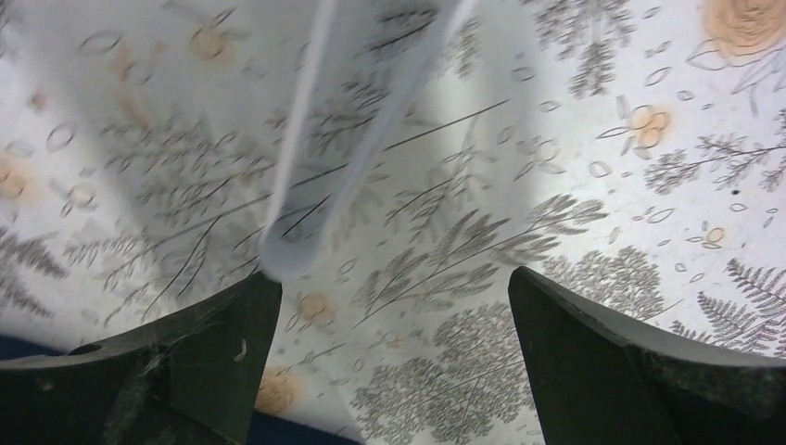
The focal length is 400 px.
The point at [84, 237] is 0.0 centimetres above the table.
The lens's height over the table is 13.4 centimetres.
